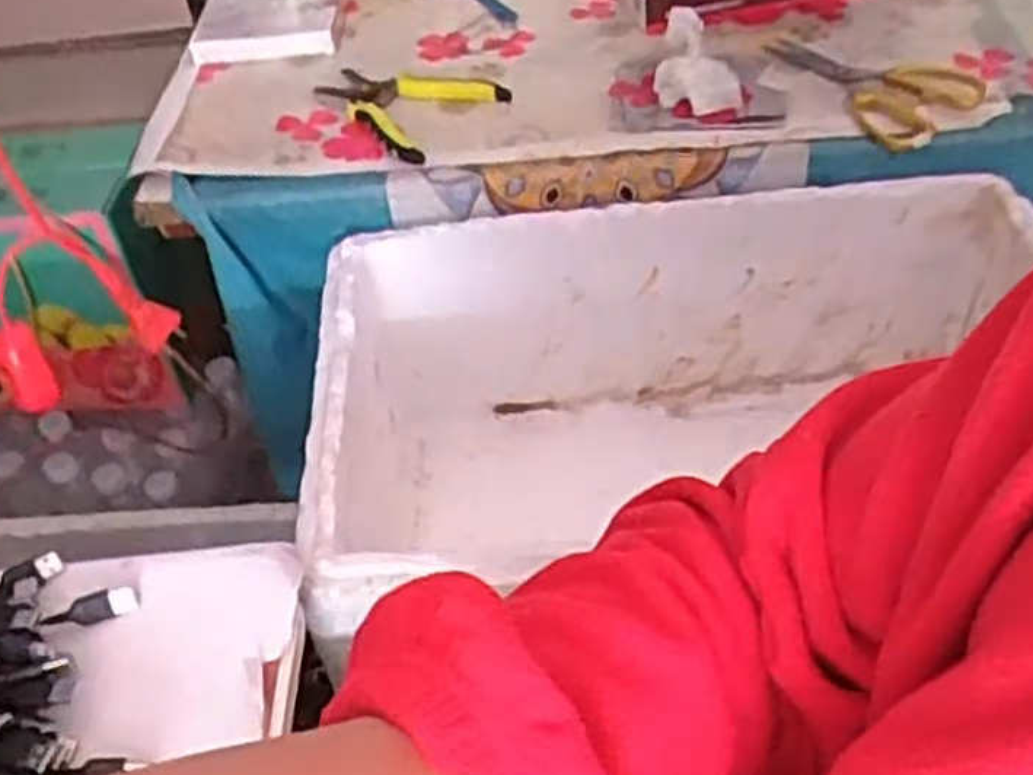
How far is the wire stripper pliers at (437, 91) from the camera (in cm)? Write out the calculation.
Edge pixels: (315, 92), (510, 104)
Actual span across the view: about 16.2 cm
Apparent span = sqrt((510 - 315)^2 + (104 - 92)^2) = 195 px
Focal length: about 1100 px
Depth = focal length * actual span / apparent span = 1100 * 16.2 / 195 = 91.4 cm
